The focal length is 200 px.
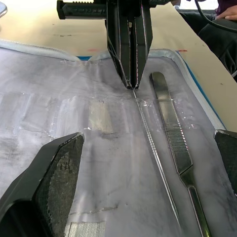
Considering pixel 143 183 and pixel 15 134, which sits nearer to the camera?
pixel 143 183

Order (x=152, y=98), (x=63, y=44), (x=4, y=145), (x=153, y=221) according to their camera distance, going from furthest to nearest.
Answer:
1. (x=63, y=44)
2. (x=152, y=98)
3. (x=4, y=145)
4. (x=153, y=221)

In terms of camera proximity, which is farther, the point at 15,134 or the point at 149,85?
the point at 149,85

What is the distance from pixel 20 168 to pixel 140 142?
6.2 centimetres

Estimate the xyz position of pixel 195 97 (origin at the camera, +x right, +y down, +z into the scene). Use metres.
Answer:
(0.054, -0.014, 0.133)

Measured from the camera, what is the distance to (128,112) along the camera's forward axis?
4.99 inches

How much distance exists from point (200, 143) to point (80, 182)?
67mm

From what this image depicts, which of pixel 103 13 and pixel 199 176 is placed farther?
pixel 103 13

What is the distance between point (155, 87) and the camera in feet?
0.470

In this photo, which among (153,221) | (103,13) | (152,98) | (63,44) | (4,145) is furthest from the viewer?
(63,44)

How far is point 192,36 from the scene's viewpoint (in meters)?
0.234

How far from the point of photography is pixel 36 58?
0.178m

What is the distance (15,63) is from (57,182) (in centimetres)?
13.7

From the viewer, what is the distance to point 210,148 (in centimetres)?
10.4

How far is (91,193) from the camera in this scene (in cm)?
8.9

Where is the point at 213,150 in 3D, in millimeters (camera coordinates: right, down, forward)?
(51, 17, 103)

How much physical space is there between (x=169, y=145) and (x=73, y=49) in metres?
0.149

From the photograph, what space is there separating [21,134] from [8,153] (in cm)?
1.3

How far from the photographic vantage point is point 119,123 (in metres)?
0.120

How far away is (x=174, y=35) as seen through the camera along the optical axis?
0.237 metres

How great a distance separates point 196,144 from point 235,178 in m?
0.030

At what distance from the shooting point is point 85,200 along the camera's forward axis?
0.087 meters

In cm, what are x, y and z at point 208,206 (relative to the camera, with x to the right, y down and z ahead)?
(3.9, 3.8, 8.2)
